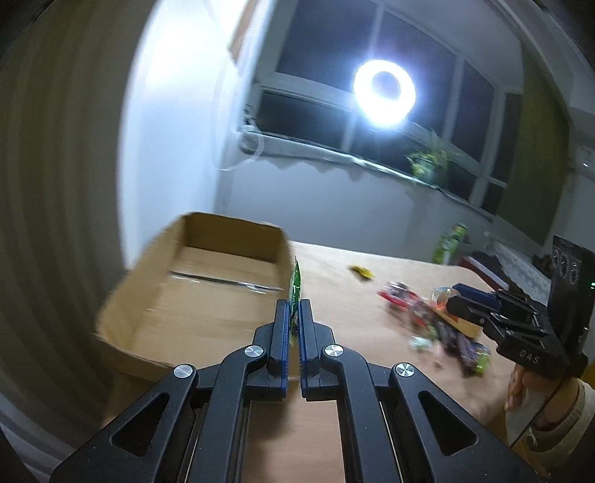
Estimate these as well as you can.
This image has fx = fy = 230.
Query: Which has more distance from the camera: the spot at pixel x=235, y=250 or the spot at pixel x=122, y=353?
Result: spot at pixel x=235, y=250
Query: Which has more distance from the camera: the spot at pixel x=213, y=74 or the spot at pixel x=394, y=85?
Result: spot at pixel x=394, y=85
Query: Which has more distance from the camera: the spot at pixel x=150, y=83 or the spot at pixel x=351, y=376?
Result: spot at pixel x=150, y=83
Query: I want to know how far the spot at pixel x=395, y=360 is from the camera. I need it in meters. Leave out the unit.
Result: 0.242
